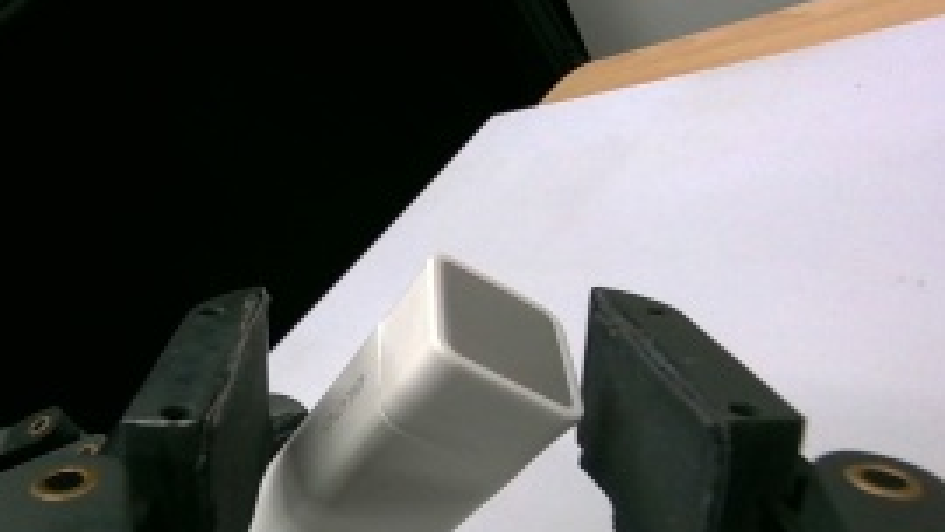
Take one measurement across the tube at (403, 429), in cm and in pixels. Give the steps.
Physical size: about 2.5 cm
Endpoints: (339, 379), (488, 495)
Size in pixels = sqrt((488 - 339)^2 + (495 - 379)^2) = 189 px
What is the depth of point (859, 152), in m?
0.31
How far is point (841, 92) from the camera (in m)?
0.35
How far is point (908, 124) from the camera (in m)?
0.31
